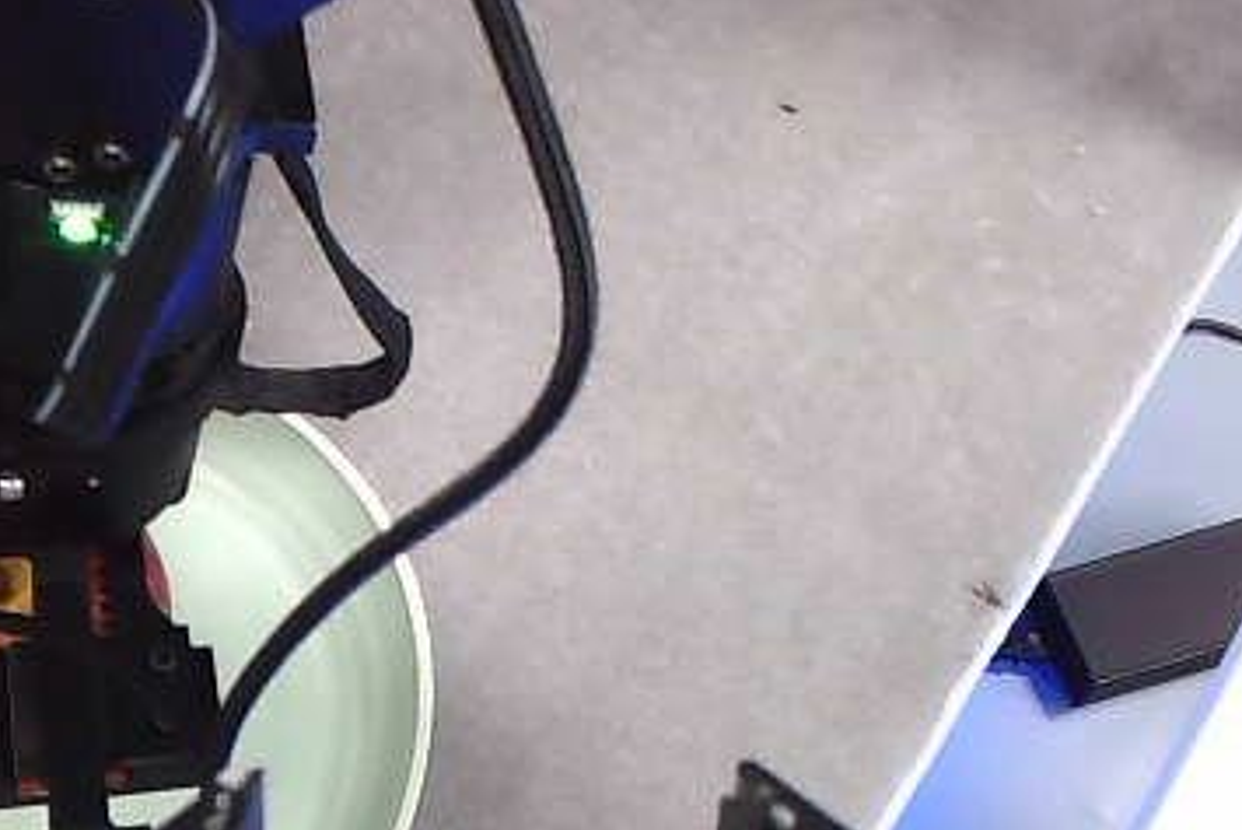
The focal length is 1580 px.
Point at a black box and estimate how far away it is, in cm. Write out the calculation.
Position in the image: (1152, 604)
Opposite edges: (1142, 548), (1179, 676)
Apparent span = sqrt((1179 - 1142)^2 + (676 - 548)^2) = 133 px
True span: about 10.0 cm
Depth = focal length * true span / apparent span = 1580 * 10.0 / 133 = 118.8 cm
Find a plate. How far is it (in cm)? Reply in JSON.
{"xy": [348, 670], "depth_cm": 41.2}
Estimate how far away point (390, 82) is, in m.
0.488
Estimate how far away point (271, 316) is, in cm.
45.6
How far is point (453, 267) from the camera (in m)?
0.462
